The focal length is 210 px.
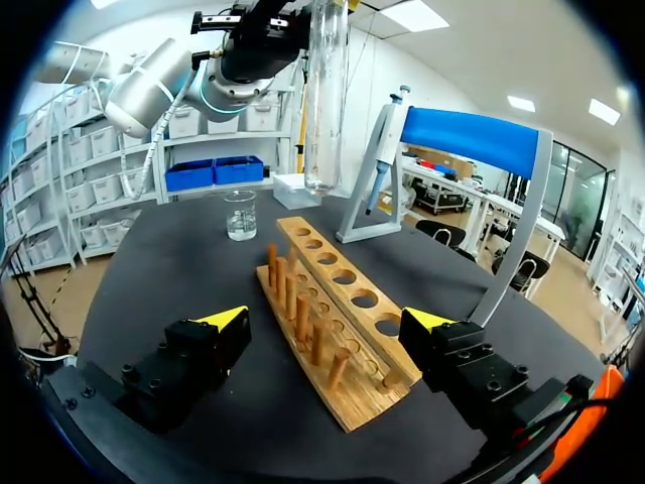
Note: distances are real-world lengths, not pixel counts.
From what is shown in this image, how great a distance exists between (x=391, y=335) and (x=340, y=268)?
113mm

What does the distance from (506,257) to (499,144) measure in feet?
0.444

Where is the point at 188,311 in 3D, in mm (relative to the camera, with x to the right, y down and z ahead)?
(-175, 96, 216)

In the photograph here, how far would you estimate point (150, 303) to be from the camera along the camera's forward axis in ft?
0.680

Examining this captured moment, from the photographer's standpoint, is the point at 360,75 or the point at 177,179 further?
the point at 360,75

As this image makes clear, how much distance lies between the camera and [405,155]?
2.066m

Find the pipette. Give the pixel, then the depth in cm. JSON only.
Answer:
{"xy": [385, 151], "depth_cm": 30.0}

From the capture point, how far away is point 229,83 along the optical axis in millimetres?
186

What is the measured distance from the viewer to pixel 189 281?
0.264 meters

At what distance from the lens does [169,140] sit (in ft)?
3.879

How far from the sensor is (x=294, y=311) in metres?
0.210

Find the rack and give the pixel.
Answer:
(333, 301)

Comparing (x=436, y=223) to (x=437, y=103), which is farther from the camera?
(x=437, y=103)

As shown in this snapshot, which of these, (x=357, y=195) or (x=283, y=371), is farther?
(x=357, y=195)

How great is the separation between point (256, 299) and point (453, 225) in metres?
3.191

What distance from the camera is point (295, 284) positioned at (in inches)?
7.59

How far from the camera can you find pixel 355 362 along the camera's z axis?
17.3cm

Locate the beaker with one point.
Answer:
[241, 214]

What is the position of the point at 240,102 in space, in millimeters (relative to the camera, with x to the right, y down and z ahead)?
(-113, -173, 222)

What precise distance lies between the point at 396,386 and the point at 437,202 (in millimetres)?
3213
